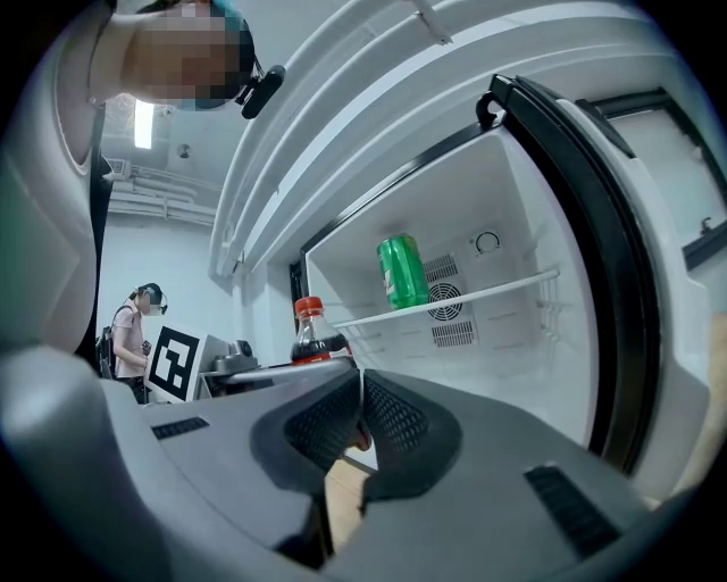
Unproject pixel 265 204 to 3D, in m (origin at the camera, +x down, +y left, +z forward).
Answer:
(-0.606, 0.726, 1.077)

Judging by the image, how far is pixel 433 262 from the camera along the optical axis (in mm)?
375

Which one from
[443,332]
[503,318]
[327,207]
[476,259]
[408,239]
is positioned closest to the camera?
[408,239]

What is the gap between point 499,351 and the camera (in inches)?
10.76

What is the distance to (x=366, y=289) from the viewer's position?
44.1cm

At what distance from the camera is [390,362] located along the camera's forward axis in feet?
1.388

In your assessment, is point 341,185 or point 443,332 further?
point 341,185

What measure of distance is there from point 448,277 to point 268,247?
1.847m

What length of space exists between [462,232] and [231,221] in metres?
2.849

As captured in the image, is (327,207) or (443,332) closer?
(443,332)

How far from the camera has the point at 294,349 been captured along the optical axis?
0.146 m

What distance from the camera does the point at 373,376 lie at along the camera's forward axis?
9.5 cm

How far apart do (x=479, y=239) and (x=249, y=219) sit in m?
1.541

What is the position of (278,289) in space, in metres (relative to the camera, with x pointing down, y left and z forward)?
(0.022, 0.868, 1.624)

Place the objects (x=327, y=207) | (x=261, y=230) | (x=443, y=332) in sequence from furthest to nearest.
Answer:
(x=261, y=230) → (x=327, y=207) → (x=443, y=332)

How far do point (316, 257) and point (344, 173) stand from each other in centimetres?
80.8

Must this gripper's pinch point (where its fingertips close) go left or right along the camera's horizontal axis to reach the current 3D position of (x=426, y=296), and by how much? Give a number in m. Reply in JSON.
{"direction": "right", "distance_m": 0.096}

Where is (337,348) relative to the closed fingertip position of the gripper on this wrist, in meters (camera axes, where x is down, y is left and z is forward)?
(0.003, 0.018, 0.045)

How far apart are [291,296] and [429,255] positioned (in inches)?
63.82

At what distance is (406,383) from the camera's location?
84mm

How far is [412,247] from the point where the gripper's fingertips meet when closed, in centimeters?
19.8

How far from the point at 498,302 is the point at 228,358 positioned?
0.412 meters

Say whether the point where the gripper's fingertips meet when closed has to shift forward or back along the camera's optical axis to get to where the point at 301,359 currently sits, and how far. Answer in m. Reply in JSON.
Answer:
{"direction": "forward", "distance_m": 0.036}

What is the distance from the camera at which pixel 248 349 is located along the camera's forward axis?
16.3cm

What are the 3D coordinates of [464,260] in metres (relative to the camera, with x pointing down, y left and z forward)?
(-0.055, -0.207, 0.328)

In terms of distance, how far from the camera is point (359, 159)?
0.813m
